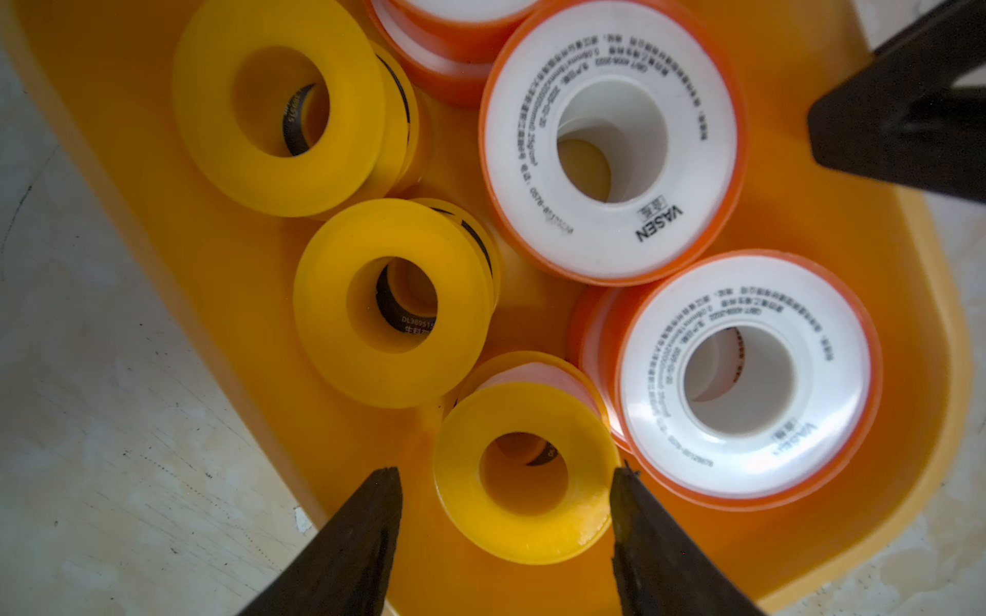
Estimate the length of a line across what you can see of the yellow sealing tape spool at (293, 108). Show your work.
True span: about 5.6 cm
Opposite edges: (173, 108), (384, 108)
Span in pixels = 384 - 173 = 211 px
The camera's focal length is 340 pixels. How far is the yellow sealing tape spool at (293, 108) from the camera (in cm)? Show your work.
Depth = focal length * true span / span in pixels = 340 * 5.6 / 211 = 9.0 cm
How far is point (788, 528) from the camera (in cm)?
10.1
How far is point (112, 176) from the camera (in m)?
0.078
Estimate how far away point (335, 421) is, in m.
0.103
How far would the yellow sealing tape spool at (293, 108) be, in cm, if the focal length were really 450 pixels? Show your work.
Depth = focal length * true span / span in pixels = 450 * 5.6 / 211 = 11.9 cm
